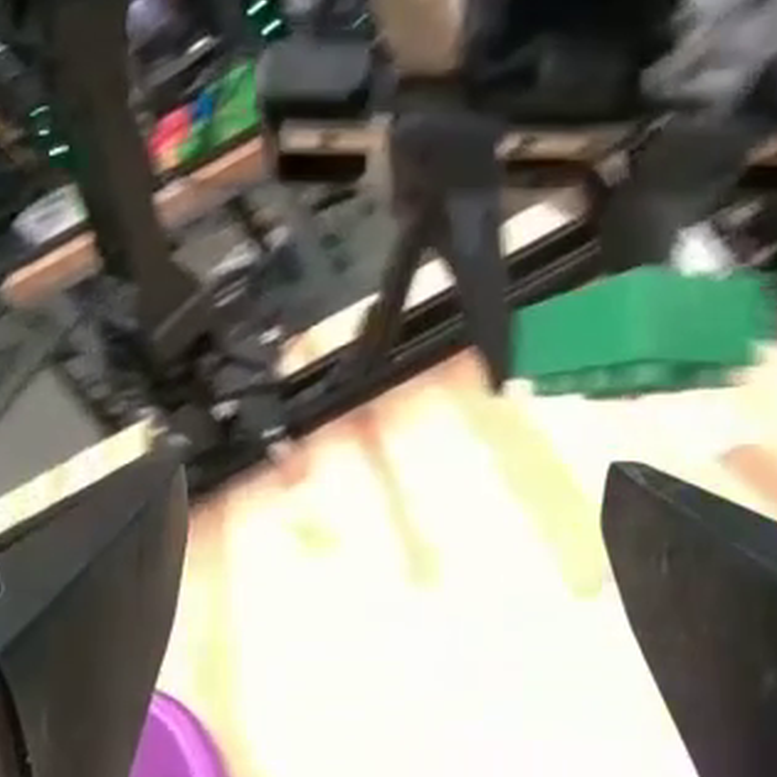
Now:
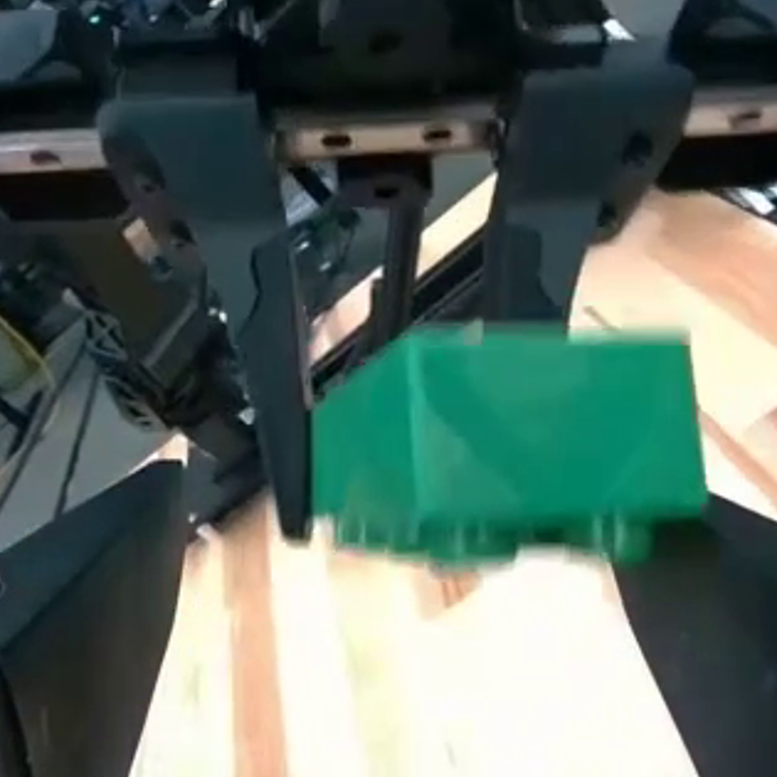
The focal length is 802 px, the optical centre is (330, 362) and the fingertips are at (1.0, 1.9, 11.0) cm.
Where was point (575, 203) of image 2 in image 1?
[686, 198]
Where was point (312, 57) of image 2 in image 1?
[526, 93]
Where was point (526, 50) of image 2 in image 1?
[646, 103]
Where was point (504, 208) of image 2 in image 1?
[635, 199]
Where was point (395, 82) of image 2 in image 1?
[575, 113]
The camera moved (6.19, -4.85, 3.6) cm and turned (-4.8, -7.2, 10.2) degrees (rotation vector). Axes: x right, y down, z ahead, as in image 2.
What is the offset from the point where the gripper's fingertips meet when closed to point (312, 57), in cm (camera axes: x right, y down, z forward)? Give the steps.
Same point in image 1: (526, 93)
Lens distortion: small
With the camera's turn undone = (526, 93) rotated by (4.8, 7.2, -10.2) degrees = (584, -38)
Disparity in x = 584 − 312 = 272 px
Pixels from centre = 584 − 330 = 254 px
Depth = (focal length × move right − pixels from centre × move ahead) ÷ disparity = (802 × 6.19 − 254 × 3.6) ÷ 272 = (4964.38 − 914.4) ÷ 272 = 4049.98 ÷ 272 = 14.9 cm
Right of the camera = (x − centre x) × depth ÷ focal length = (312 − 330) × 14.9 ÷ 802 = -0.3 cm
Down from the camera = (y − centre y) × depth ÷ focal length = (57 − 362) × 14.9 ÷ 802 = -5.7 cm
Offset = (right, down, depth) − fingertips = (-0.3, -5.7, 14.9) − (1.0, 1.9, 11.0) = (-1.3, -7.6, 3.9) cm
Between the fingers? no
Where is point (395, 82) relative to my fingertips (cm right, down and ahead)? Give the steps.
Same point in image 1: (575, 113)
Lens distortion: small
With the camera's turn undone = (575, 113) rotated by (4.8, 7.2, -10.2) degrees = (641, -29)
Disparity in x = 641 − 395 = 246 px
Pixels from centre = 641 − 330 = 311 px
Depth = (focal length × move right − pixels from centre × move ahead) ÷ disparity = (802 × 6.19 − 311 × 3.6) ÷ 246 = (4964.38 − 1119.6) ÷ 246 = 3844.78 ÷ 246 = 15.6 cm
Right of the camera = (x − centre x) × depth ÷ focal length = (395 − 330) × 15.6 ÷ 802 = 1.3 cm
Down from the camera = (y − centre y) × depth ÷ focal length = (82 − 362) × 15.6 ÷ 802 = -5.4 cm
Offset = (right, down, depth) − fingertips = (1.3, -5.4, 15.6) − (1.0, 1.9, 11.0) = (0.3, -7.3, 4.6) cm
Between the fingers? no
